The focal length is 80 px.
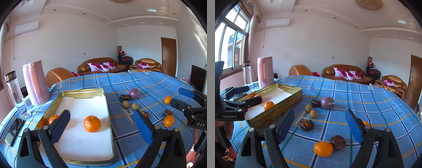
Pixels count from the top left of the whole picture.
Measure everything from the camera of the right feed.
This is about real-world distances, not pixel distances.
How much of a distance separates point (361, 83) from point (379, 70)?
1.737 meters

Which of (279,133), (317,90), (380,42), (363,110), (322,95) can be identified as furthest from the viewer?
(380,42)

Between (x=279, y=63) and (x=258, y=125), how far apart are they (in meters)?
2.505

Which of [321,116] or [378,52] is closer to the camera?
[321,116]

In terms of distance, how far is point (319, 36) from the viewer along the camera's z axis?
2.375 m

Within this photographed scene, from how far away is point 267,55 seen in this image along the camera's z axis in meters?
1.962

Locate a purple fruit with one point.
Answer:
(327, 103)

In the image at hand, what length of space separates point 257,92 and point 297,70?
1.174 meters

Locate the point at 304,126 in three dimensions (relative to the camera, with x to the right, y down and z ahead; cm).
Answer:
(-4.1, 10.0, 19.4)

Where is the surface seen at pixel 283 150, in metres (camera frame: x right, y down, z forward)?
(-0.083, 0.141, 0.128)

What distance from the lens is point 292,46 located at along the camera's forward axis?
2.184 m

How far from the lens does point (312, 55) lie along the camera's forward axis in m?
2.551

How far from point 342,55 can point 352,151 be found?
3.376 m

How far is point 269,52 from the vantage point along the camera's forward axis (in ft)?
6.388

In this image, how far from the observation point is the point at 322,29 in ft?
7.576

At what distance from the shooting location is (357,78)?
2.673 meters

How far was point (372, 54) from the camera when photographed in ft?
11.057

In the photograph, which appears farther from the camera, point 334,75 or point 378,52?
point 378,52
